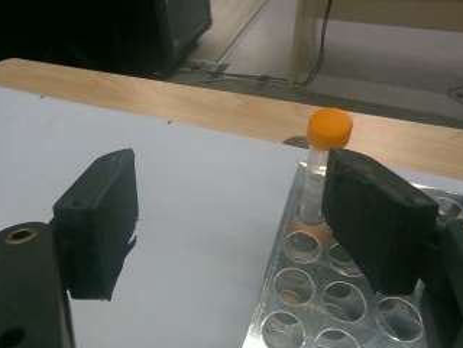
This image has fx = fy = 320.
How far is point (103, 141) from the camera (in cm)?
35.6
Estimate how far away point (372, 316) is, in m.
0.145
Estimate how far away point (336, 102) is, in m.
1.471
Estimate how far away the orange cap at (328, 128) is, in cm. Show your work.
Physical span: about 1.9 cm
Endpoints: (308, 123), (348, 134)
Span in pixels = sqrt((348 - 308)^2 + (134 - 123)^2) = 41 px
Distance from the camera = focal length * physical span / span in pixels = 320 * 1.9 / 41 = 14.8 cm
